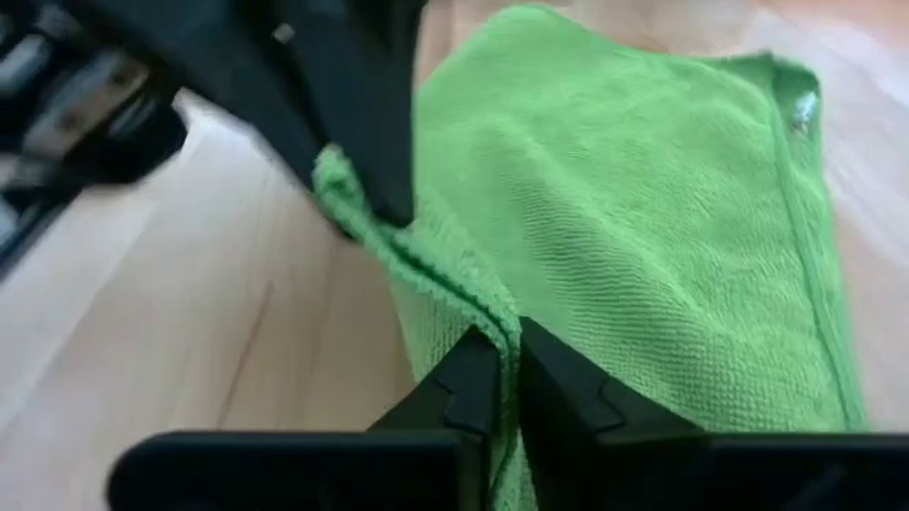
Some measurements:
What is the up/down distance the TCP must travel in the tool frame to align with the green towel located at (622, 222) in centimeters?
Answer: up by 0.7 centimeters
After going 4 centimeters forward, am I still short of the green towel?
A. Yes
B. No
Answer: A.
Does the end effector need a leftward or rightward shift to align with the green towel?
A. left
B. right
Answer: B.
